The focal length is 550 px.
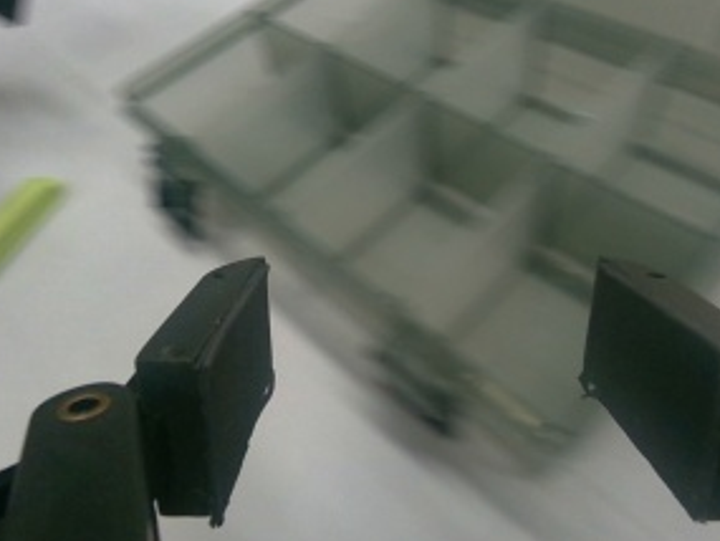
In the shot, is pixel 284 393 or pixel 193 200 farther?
pixel 193 200

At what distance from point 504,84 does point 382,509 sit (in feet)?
0.516

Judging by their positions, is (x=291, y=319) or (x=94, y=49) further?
(x=94, y=49)

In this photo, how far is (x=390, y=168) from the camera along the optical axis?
18.4cm

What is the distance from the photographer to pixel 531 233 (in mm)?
172

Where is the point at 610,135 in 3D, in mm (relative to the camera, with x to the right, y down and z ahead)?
(83, -45, 179)

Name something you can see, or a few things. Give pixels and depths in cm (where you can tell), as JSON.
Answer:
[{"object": "strip", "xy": [1, 238], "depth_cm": 22.5}, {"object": "box", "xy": [501, 198]}]

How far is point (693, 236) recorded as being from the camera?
0.433ft

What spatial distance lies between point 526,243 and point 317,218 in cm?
6.7

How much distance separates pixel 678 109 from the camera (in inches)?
7.28

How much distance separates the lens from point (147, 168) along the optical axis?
0.247 m

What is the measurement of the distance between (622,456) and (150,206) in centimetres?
19.7

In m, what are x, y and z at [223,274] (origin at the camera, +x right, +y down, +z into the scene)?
(-0.023, 0.001, 0.093)

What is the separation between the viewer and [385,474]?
15.5 cm

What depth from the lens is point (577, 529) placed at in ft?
0.451

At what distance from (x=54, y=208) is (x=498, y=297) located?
193 millimetres

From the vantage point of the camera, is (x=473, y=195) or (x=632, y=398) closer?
(x=632, y=398)

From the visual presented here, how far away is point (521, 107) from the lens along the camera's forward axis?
0.222m
